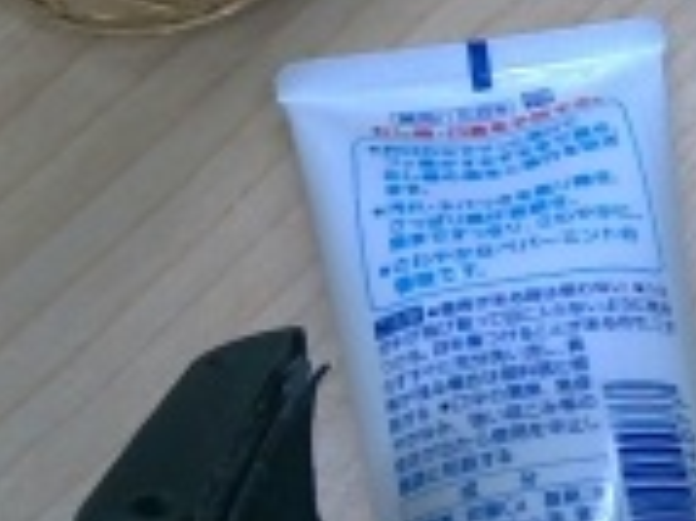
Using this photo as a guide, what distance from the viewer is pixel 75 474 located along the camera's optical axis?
6.44 inches

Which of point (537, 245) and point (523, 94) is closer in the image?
point (537, 245)

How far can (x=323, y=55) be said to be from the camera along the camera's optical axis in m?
0.183

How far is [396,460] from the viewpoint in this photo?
136mm

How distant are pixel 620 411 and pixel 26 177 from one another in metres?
0.107

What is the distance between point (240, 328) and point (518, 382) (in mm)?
53

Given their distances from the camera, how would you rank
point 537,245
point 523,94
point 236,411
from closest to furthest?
point 236,411, point 537,245, point 523,94

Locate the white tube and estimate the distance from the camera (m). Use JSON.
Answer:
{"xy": [552, 494], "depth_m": 0.123}

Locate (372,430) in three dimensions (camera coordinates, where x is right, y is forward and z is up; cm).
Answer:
(0.4, 14.1, -2.3)

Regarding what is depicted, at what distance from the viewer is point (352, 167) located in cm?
16.0

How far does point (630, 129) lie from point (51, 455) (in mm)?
100

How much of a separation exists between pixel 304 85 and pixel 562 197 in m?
0.048

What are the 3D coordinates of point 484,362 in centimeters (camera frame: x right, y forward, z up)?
(1.8, 13.5, -1.3)

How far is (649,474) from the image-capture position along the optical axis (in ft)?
0.407

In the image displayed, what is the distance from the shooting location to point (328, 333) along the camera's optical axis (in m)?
0.166

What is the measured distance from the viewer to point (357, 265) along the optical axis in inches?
5.94

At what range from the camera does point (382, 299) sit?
0.146 metres
